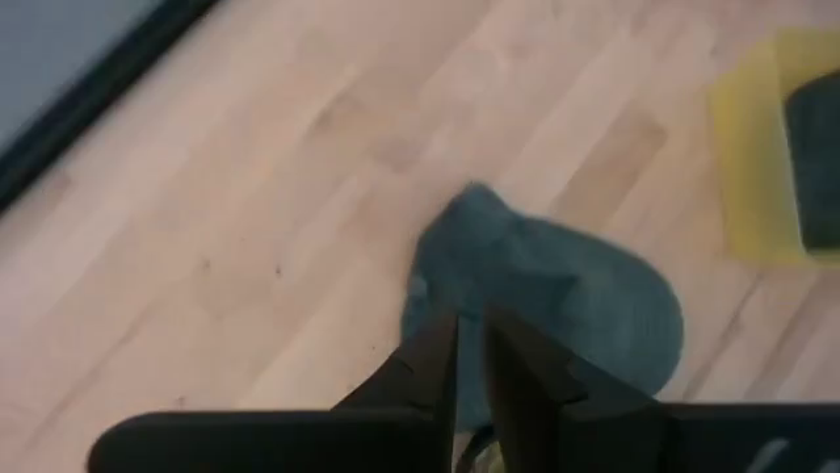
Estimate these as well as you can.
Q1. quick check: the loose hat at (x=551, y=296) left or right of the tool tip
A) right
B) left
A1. A)

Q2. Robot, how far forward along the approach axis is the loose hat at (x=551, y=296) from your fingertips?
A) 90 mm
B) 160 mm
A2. B)

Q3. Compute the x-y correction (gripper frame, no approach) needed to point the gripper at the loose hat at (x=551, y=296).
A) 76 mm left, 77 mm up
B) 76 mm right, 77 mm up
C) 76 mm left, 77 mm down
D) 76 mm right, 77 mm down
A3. D)

